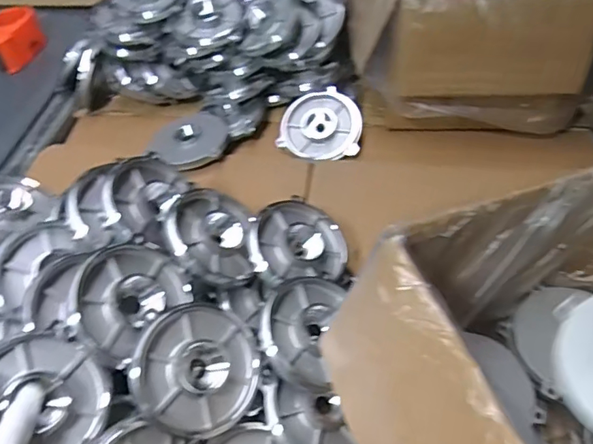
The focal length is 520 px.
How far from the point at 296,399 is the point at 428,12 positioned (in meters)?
0.480

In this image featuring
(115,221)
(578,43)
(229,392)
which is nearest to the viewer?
(229,392)

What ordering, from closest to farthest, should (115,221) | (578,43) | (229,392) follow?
(229,392), (115,221), (578,43)

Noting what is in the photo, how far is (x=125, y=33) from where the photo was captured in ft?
2.660

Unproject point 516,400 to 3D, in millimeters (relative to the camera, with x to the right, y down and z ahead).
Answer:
(201, 164, 480)

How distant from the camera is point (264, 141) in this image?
81.7 cm

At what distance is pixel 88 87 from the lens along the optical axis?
826 millimetres

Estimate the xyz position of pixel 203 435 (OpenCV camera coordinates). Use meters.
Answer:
(-0.080, 0.182, 0.448)

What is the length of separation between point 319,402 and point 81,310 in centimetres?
22.8

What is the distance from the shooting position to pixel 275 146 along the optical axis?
80.5cm

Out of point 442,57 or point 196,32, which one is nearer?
point 442,57

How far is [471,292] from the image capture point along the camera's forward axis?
17.97 inches

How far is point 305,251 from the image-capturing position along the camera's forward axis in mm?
571

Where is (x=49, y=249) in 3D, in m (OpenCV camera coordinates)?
(-0.242, 0.027, 0.513)

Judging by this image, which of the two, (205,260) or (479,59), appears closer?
(205,260)

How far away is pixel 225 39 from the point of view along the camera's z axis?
2.592 feet

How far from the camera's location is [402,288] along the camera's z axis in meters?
0.358

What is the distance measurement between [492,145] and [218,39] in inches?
17.91

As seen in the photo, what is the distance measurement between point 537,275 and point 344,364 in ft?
0.733

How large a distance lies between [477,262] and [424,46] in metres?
0.341

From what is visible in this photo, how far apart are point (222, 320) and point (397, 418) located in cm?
19.4

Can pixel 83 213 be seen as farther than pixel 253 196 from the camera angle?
No

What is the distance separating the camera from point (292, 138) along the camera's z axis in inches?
31.24
